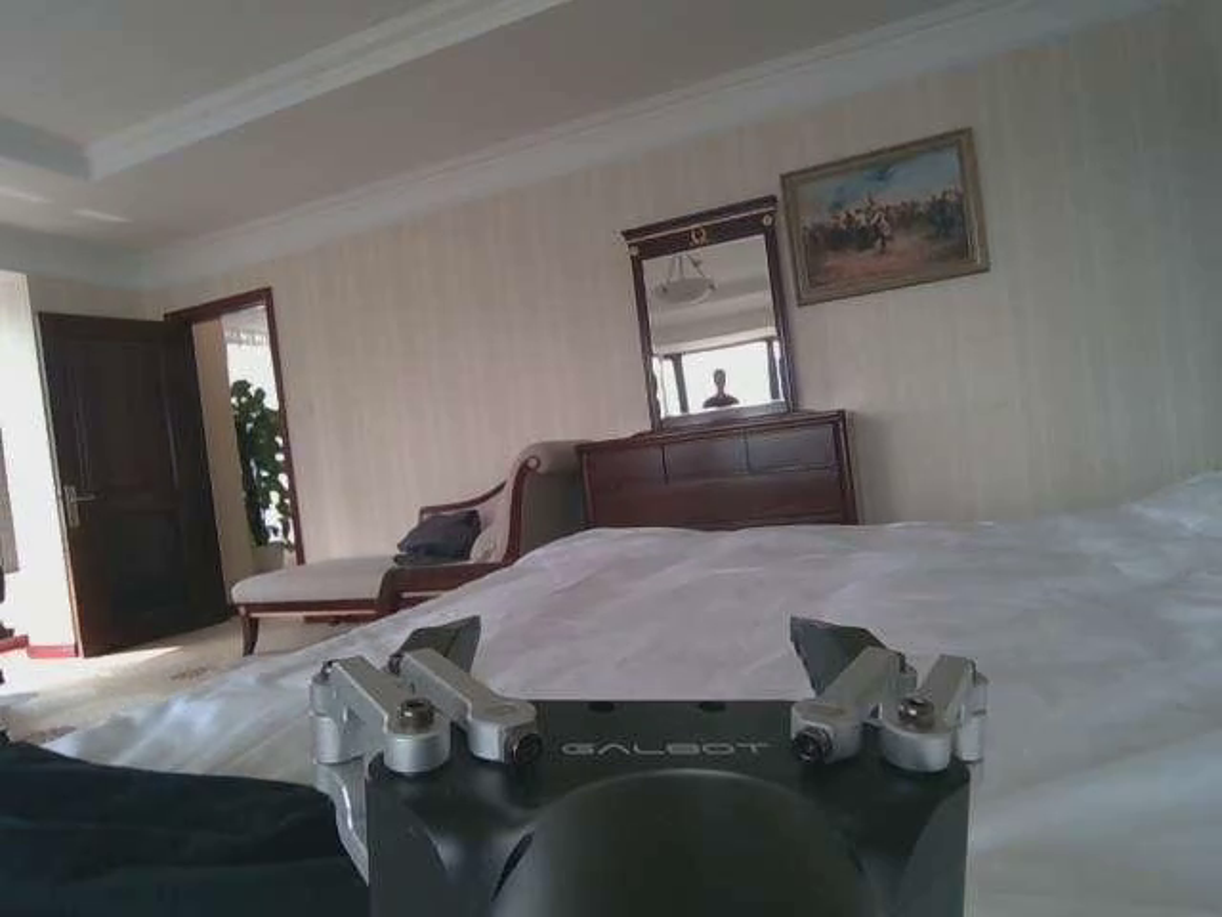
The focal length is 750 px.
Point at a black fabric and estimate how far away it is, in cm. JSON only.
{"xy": [443, 539], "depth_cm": 357.2}
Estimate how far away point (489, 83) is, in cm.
325.0
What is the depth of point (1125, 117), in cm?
294.7
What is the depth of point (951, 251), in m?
3.205
